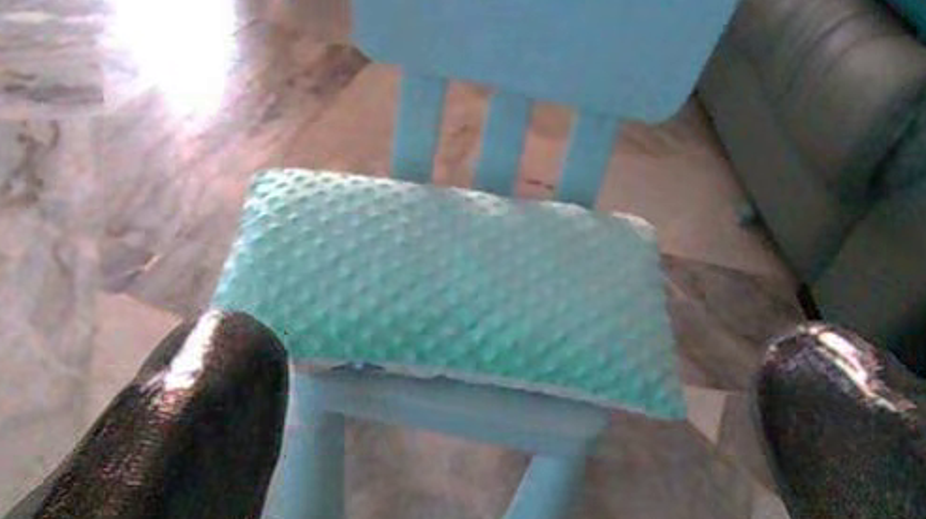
1. Looking at this photo, what's the depth of the teal cushion at pixel (403, 277)?
685 mm
2. I'm curious how long the teal cushion at pixel (403, 277) is.
405 mm
